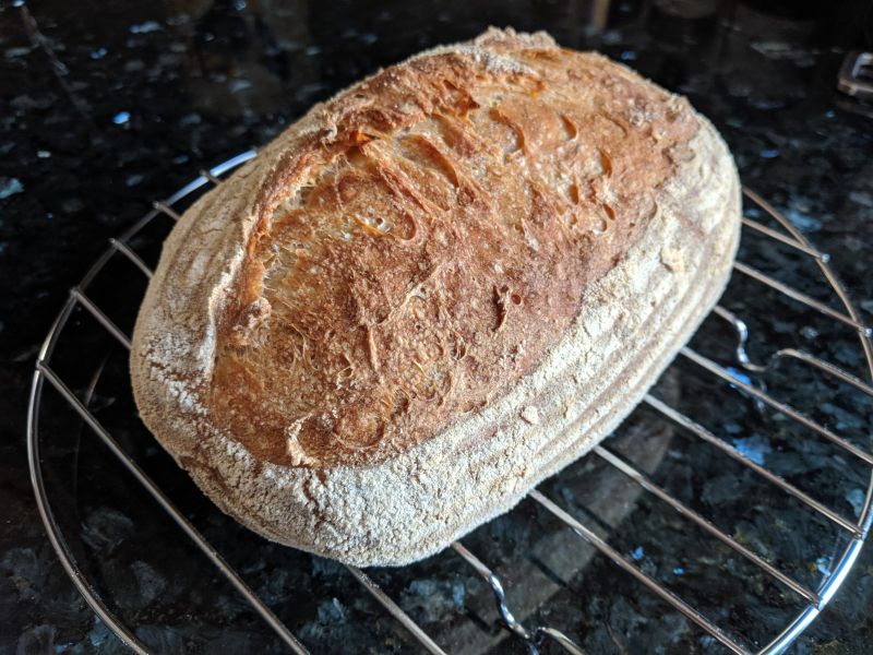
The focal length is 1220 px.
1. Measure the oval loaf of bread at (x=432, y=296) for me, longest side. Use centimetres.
22.5 centimetres
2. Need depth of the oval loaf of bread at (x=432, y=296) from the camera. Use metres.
0.423 metres
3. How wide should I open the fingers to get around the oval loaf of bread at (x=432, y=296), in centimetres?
15.5 centimetres
